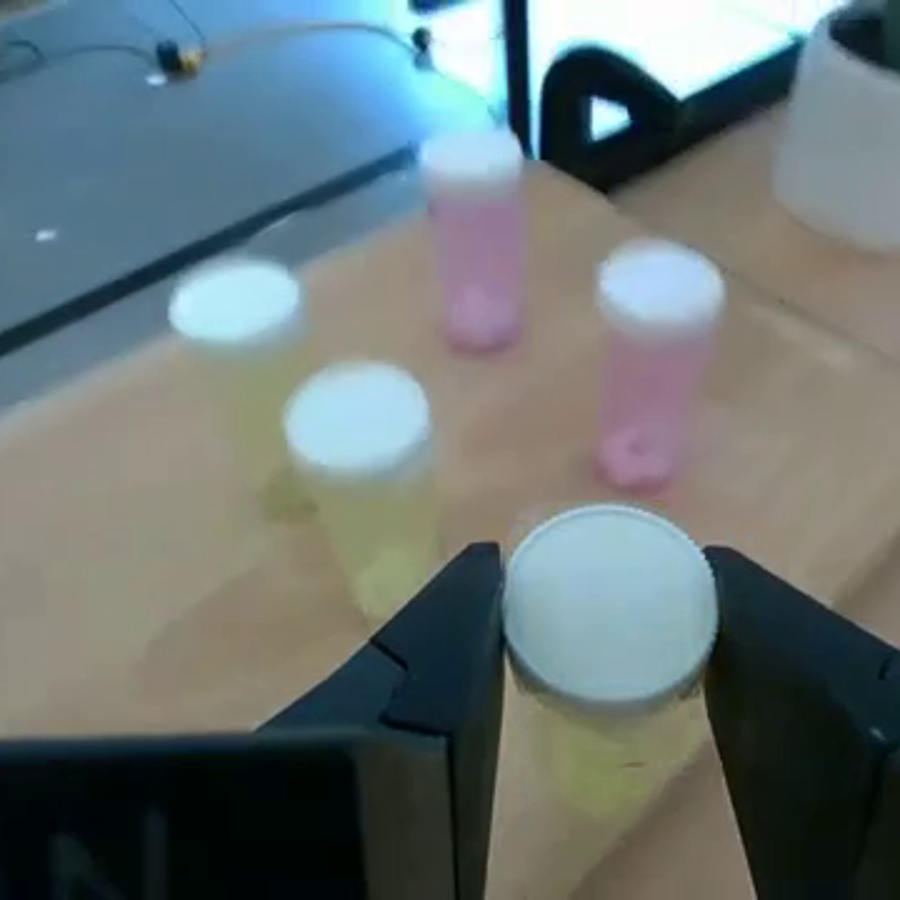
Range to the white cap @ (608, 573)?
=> 95 millimeters
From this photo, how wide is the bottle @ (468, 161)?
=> 23 millimeters
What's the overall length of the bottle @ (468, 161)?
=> 64 millimeters
